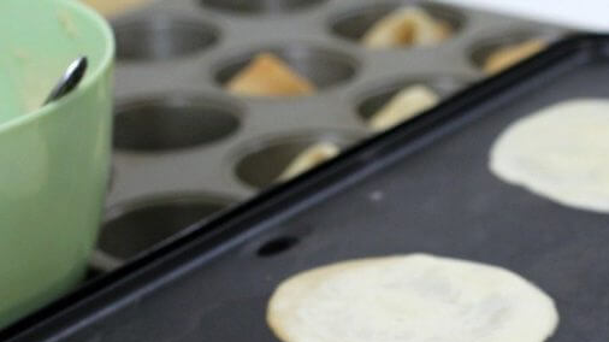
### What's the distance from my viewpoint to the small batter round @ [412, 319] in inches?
The distance from the camera to the small batter round @ [412, 319] is 31.2 inches.

